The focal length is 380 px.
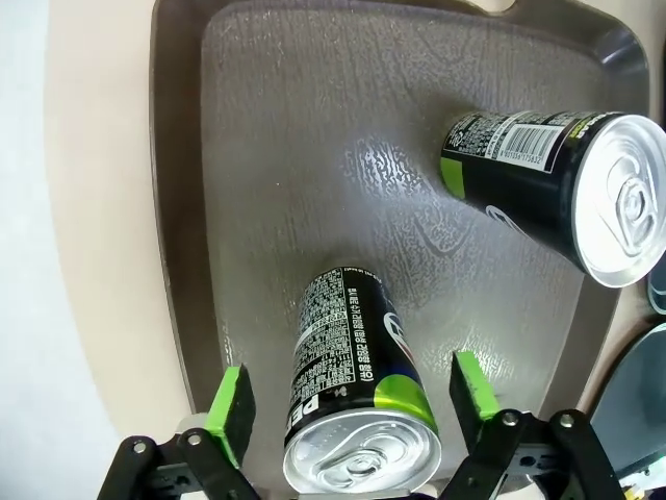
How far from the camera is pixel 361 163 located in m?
0.193

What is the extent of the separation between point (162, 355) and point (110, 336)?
0.041 metres

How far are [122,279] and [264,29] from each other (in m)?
0.168

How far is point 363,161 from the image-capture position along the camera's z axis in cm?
19.3

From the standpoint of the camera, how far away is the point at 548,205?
0.096 metres

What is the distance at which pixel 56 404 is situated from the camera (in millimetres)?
252

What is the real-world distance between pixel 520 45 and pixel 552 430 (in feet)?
0.646

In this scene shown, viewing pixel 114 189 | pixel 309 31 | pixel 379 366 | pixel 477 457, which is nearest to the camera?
pixel 477 457

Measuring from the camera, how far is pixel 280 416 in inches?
9.91

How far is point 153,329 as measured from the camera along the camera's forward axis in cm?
22.4

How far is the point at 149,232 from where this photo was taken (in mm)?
202

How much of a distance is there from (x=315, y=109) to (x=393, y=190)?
2.33 inches

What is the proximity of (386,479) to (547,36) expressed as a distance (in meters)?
0.241

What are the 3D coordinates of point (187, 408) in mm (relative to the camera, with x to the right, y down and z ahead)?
(-107, 113, 248)

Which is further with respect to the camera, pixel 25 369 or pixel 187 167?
pixel 25 369

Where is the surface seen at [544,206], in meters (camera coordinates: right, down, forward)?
(0.062, -0.014, 0.099)

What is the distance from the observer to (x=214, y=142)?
0.185 meters

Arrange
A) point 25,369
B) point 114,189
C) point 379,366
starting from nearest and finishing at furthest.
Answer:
1. point 379,366
2. point 114,189
3. point 25,369

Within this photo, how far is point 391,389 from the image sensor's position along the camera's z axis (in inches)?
4.39

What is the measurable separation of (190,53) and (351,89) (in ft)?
0.278

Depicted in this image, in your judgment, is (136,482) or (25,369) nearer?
(136,482)

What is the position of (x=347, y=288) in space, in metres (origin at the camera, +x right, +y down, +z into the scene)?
(0.007, 0.016, 0.181)

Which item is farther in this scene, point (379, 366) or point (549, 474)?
point (379, 366)
